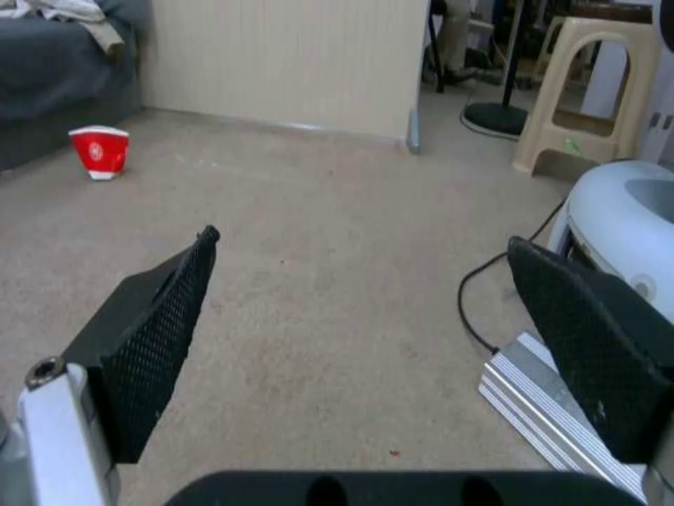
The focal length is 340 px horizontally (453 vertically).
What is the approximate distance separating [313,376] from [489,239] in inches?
23.37

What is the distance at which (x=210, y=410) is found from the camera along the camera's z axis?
474 mm

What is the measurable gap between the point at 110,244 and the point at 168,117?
82.6cm

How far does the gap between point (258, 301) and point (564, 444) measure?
1.649 feet

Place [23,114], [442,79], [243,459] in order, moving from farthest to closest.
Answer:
1. [442,79]
2. [23,114]
3. [243,459]

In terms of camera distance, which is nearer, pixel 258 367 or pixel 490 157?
pixel 258 367

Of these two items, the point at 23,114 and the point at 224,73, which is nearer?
the point at 23,114

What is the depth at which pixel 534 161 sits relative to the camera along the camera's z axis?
1.245 m

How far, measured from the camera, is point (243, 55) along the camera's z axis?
1.378m

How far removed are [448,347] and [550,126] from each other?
92.3cm

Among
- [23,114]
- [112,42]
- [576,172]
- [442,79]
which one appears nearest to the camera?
[23,114]

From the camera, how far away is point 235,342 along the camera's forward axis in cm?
56.9

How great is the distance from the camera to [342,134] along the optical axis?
4.633 ft

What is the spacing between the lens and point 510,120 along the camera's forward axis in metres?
1.671

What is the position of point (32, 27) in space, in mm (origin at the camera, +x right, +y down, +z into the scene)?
(-883, -498, 991)

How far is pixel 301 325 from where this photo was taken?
61.4 cm

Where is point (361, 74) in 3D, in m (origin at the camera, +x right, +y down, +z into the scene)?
(0.097, -0.536, 1.348)

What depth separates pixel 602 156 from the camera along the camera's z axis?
110.7cm

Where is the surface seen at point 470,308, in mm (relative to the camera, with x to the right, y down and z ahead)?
(266, 79, 681)

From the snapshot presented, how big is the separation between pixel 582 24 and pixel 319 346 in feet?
3.713

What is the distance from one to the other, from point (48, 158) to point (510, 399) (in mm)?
1337

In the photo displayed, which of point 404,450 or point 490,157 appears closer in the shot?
point 404,450

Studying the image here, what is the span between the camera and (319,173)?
3.681 ft
